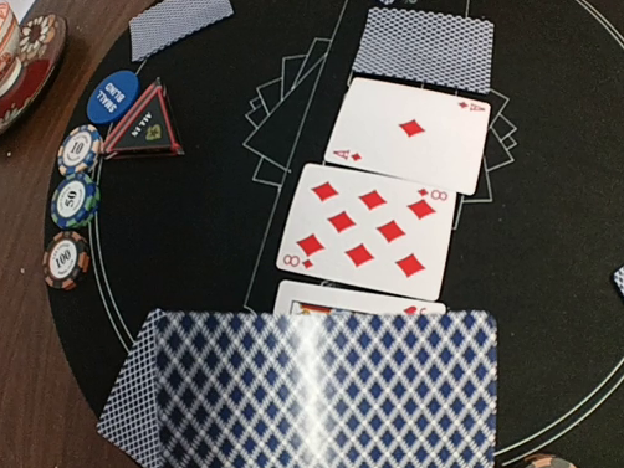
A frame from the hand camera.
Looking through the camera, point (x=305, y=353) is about 66 millimeters away.
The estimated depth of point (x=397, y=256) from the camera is 207 millimeters.
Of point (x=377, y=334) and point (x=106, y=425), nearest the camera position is point (x=377, y=334).
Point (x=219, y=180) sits 243 millimeters from the camera.
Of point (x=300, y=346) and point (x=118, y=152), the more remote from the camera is point (x=118, y=152).
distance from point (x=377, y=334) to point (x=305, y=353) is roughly 12 millimeters
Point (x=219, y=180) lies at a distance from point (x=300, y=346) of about 192 millimeters.
